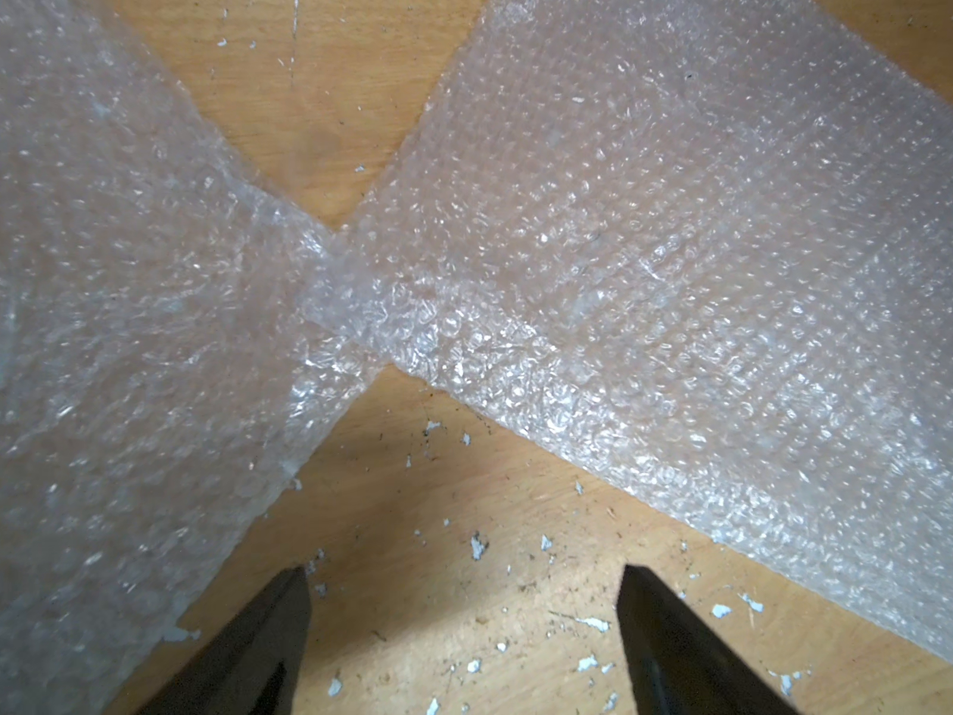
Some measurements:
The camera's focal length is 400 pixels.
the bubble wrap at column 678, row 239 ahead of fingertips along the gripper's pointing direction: 13.3 centimeters.
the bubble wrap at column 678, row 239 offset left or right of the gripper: 11.0 centimeters to the right.
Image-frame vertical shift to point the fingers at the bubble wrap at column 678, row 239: Up.
